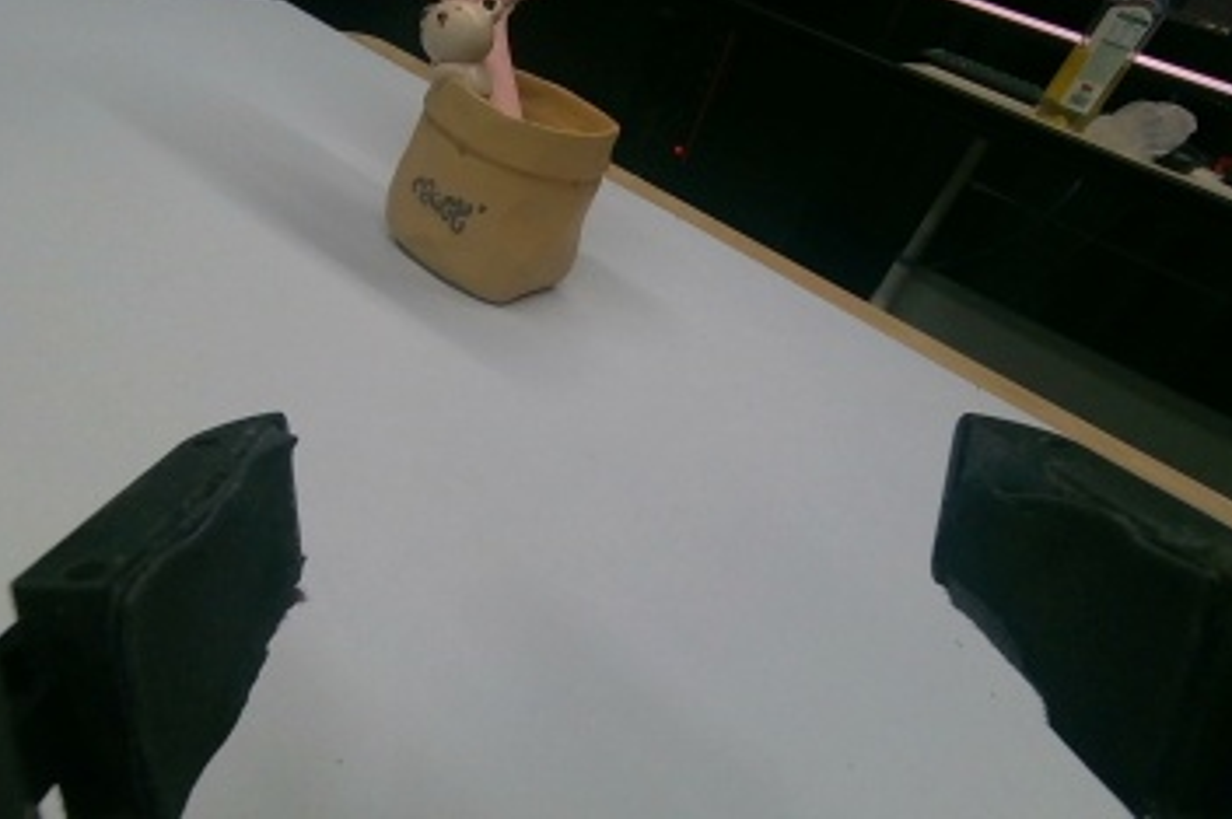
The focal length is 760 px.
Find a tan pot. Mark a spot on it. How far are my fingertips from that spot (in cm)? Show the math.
Where the fingertips would meet: at (611, 443), depth ~ 11.2 cm
Tan pot: at (498, 176), depth ~ 29.0 cm
Ahead = object depth - fingertip depth = 29.0 - 11.2 = 17.8 cm
Right of the fingertips ~ -2.9 cm
Down from the fingertips ~ -9.1 cm
Straight-line distance = sqrt(ahead**2 + right**2 + down**2) = sqrt(17.8**2 + (-2.9)**2 + (-9.1)**2) = 20.2 cm
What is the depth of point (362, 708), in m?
0.162
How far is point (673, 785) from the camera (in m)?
0.170
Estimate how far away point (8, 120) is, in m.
0.322
